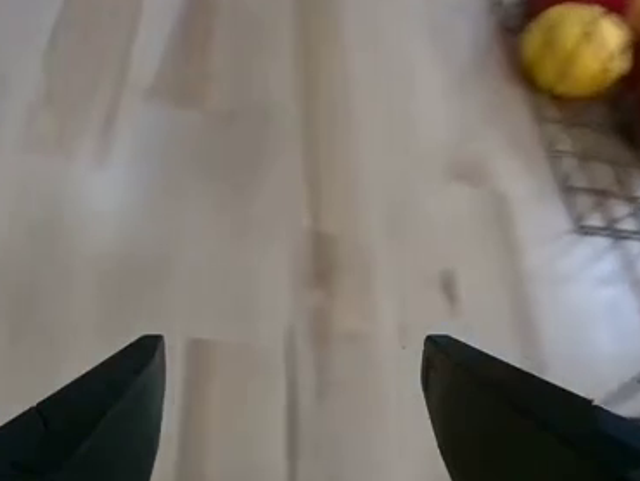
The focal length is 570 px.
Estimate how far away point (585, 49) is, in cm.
34.7
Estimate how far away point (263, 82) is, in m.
0.321
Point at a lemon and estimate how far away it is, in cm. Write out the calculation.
Pixel: (575, 42)
Edge pixels: (576, 4), (576, 97)
Span in the image = 97 - 4 = 93 px
Real span ~ 5.8 cm
Distance from the camera = focal length * real span / span in the image = 570 * 5.8 / 93 = 35.5 cm
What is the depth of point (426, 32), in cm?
38.4
